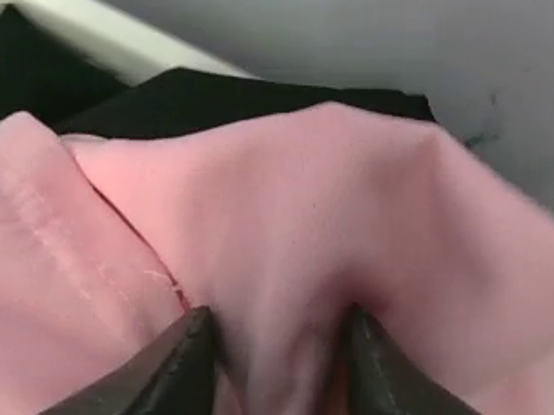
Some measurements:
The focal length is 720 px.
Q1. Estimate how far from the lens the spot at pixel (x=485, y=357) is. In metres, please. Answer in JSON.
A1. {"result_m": 0.142}

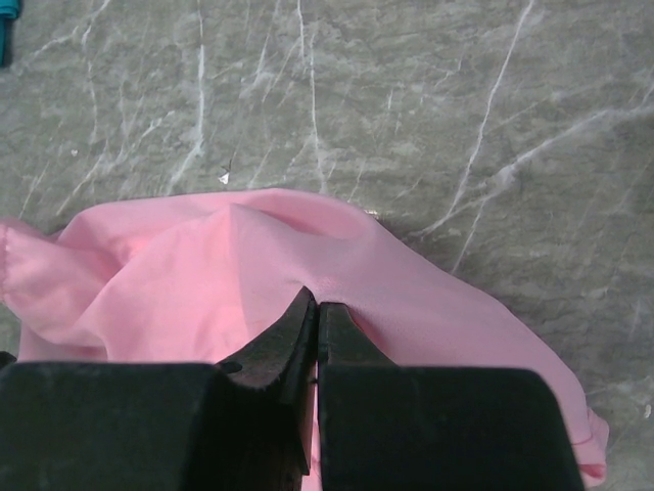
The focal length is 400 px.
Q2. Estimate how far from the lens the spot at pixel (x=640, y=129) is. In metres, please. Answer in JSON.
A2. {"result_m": 0.275}

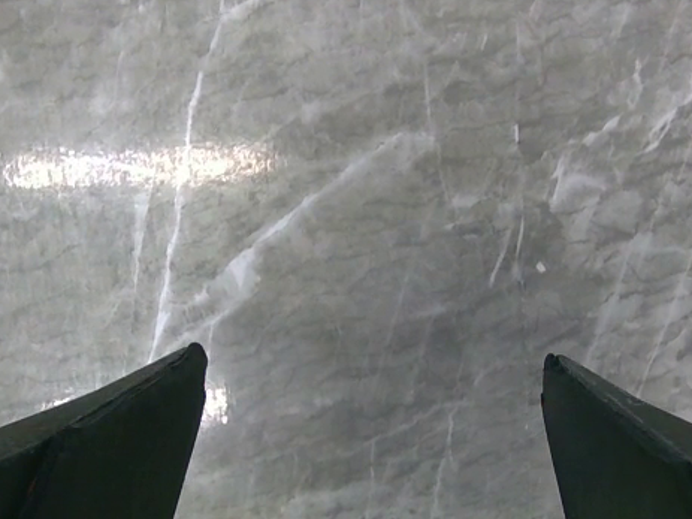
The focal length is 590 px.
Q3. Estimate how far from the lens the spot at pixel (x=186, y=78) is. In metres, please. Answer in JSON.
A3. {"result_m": 0.225}

